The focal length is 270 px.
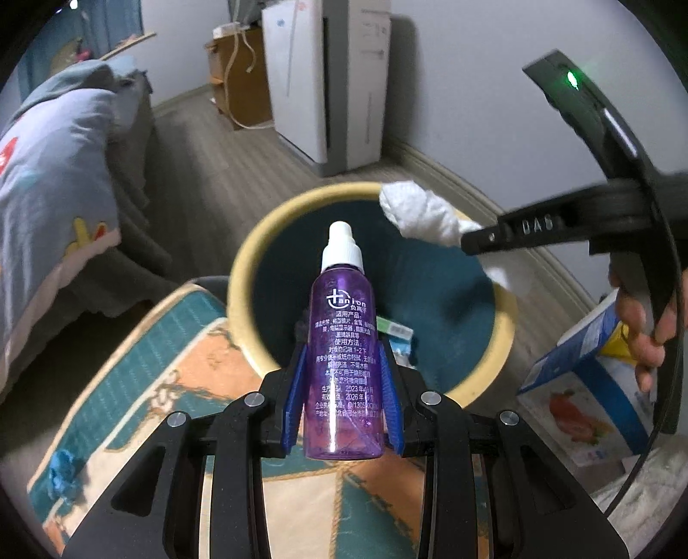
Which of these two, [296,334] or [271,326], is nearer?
[271,326]

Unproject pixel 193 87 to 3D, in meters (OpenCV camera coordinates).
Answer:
(-1.517, -1.974, 1.771)

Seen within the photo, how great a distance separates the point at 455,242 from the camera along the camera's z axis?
0.20m

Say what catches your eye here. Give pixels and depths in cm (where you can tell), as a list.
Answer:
- tissue (422, 210): 18.1 cm
- purple spray bottle (344, 364): 9.6 cm
- yellow bin (245, 275): 22.2 cm
- white appliance (326, 82): 52.6 cm
- blue quilt (48, 172)

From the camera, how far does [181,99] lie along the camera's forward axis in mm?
1774

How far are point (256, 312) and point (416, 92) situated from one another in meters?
0.75

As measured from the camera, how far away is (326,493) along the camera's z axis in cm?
14.9

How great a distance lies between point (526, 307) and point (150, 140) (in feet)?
6.58

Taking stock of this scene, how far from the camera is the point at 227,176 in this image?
794mm

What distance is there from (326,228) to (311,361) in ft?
0.76

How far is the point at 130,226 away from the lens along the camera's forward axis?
34.0 centimetres

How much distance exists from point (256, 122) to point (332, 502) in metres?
1.37

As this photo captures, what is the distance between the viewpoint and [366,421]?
8.5cm

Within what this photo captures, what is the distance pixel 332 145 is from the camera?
68.9 centimetres

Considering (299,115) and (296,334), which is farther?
(299,115)

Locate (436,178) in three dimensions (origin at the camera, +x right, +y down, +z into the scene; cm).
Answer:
(27.6, -31.9, 72.0)

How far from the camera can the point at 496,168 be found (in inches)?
21.25

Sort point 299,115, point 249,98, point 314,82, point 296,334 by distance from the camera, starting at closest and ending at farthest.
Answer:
point 296,334 → point 314,82 → point 299,115 → point 249,98
